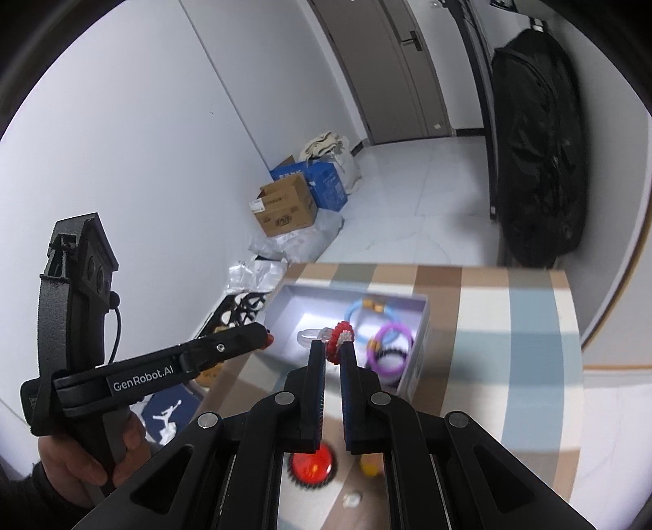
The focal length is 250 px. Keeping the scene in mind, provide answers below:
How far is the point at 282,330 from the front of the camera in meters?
0.318

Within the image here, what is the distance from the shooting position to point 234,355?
0.483 feet

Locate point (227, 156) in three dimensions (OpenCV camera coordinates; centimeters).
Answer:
(-52.0, -62.6, 104.5)

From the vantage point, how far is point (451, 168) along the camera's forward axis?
1396 mm

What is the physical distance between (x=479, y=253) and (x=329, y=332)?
0.919 meters

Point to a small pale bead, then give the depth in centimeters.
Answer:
(352, 499), 15.4 centimeters

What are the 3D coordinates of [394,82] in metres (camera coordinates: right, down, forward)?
(0.550, -1.805, 1.674)

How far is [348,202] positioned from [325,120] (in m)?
0.858

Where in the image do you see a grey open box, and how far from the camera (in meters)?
(281, 305), 0.312 meters

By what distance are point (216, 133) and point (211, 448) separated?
1307mm

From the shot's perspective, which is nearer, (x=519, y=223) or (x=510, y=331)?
(x=510, y=331)

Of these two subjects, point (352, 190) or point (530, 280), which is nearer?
point (530, 280)

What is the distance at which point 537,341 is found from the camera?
0.632ft

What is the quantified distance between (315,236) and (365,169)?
1010mm

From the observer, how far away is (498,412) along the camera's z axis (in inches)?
6.65

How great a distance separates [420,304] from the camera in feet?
0.753

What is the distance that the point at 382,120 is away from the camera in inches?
80.08

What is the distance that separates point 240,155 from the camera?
111.5 centimetres
